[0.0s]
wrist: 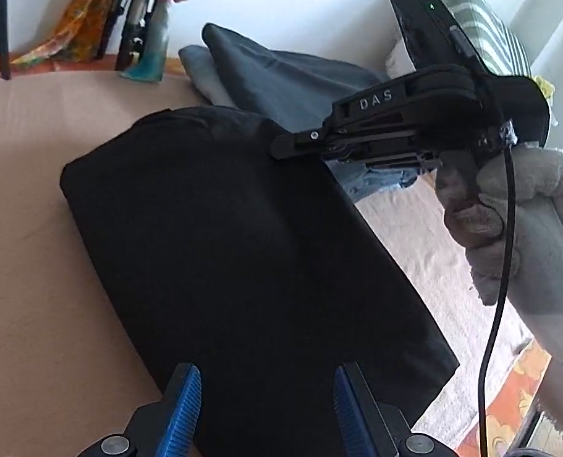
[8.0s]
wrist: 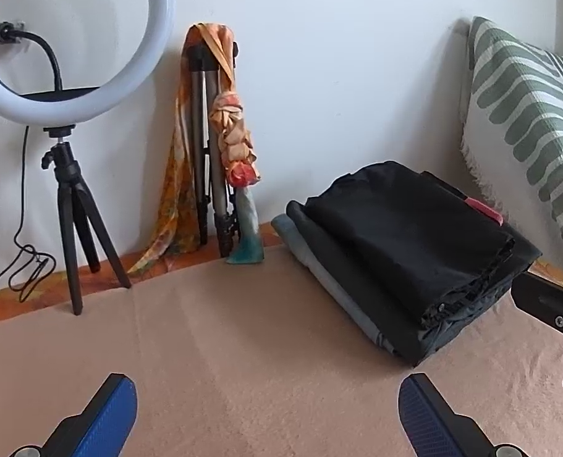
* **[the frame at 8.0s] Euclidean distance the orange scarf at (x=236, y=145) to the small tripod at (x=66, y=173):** 208 millimetres
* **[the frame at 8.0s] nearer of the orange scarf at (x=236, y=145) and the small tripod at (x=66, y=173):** the small tripod
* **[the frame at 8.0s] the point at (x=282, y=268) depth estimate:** 510 millimetres
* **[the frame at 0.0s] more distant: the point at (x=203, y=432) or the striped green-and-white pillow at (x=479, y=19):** the striped green-and-white pillow at (x=479, y=19)
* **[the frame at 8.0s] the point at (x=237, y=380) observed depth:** 337 millimetres
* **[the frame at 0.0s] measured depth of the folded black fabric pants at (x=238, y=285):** 186 millimetres
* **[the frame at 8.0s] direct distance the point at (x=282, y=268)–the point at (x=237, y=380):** 200 millimetres
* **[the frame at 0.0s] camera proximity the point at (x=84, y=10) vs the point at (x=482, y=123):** the point at (x=482, y=123)
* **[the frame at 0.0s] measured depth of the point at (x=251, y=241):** 202 millimetres
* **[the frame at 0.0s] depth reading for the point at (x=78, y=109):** 323 millimetres
